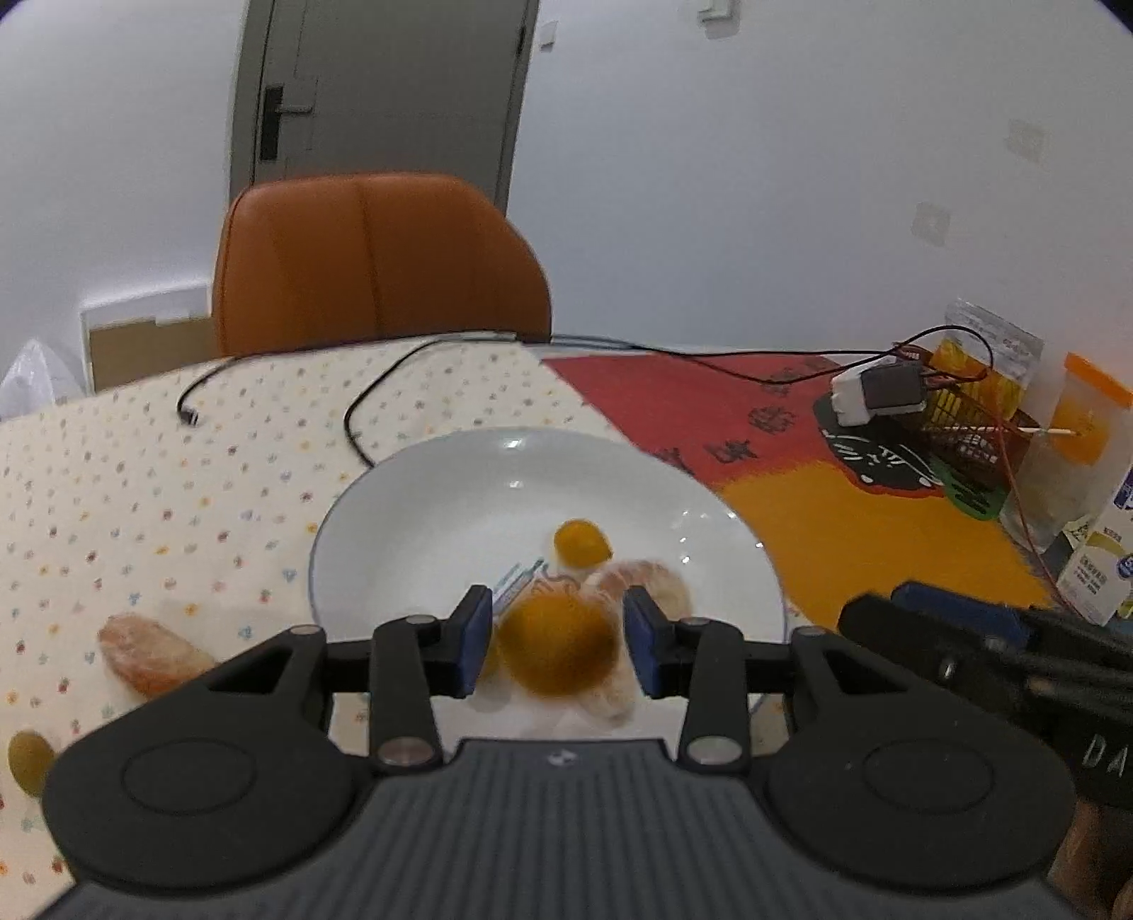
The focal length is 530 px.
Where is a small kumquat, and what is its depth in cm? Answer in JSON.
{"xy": [581, 543], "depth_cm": 24.5}
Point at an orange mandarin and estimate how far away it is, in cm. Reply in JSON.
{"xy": [556, 648], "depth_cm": 12.7}
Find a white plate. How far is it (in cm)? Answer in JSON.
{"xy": [440, 510], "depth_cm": 25.6}
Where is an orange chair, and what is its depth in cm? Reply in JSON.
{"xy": [376, 262], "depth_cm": 58.1}
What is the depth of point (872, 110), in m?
0.525
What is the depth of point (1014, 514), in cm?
36.5
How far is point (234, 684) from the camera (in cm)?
6.8
